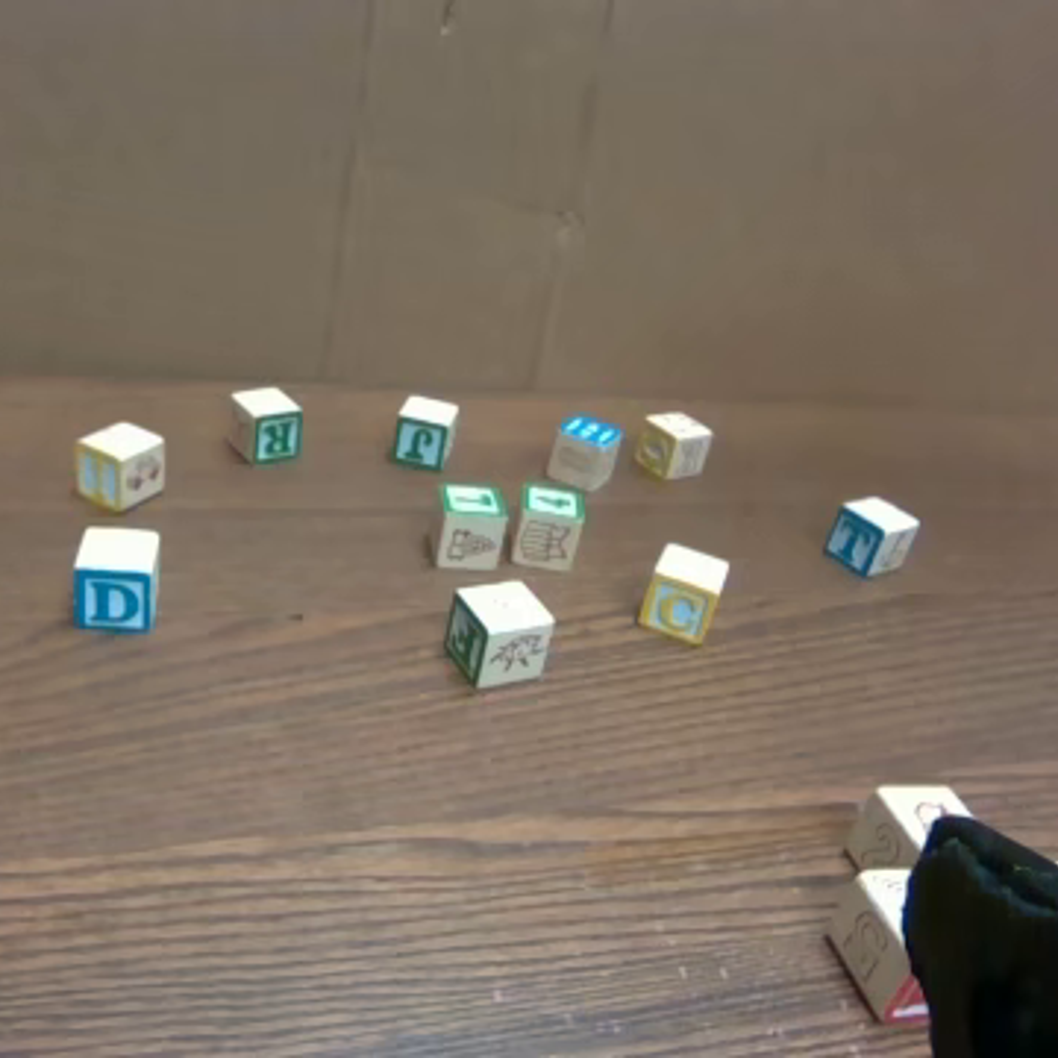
Tell me the width of the block at pixel column 498, row 642 in the real world. Tell me briefly.
Answer: Around 0.042m, I'd say.
Planning a pinch grasp on the cube at pixel column 871, row 539: how wide is it? Tell me briefly.
Answer: Roughly 0.040m.
What depth would a depth sensor at the camera report for the block at pixel column 498, row 642? Tell me briefly.
Answer: Somewhere near 0.373m.
